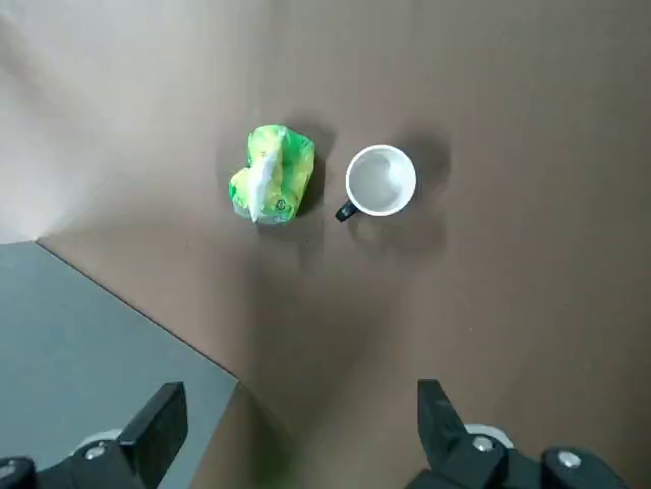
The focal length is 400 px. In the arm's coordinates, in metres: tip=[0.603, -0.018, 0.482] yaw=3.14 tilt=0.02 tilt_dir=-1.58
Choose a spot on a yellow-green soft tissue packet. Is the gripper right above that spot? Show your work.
Yellow-green soft tissue packet: pixel (268, 188)
Going straight down, the gripper lands at: (322, 251)
Gap right in the picture ≈ -0.072 m
Gap up in the picture ≈ 0.095 m
Picture right, in the arm's axes = (cos(yaw), sin(yaw)) = (cos(3.14), sin(3.14)) = (-1.000, 0.002)
Picture up, in the arm's axes = (-sin(yaw), cos(yaw)) = (-0.002, -1.000)
Move = gap right × picture right + gap up × picture up = -0.072 × (-1.000, 0.002) + 0.095 × (-0.002, -1.000) = (0.072, -0.095) m
Target = tip + move = (0.603, -0.018) + (0.072, -0.095) = (0.675, -0.113) m
Length of the move = √(0.072² + (-0.095)²) = 0.119 m
Lined up (within 0.02 m)? 0.119 ≥ 0.02, so no
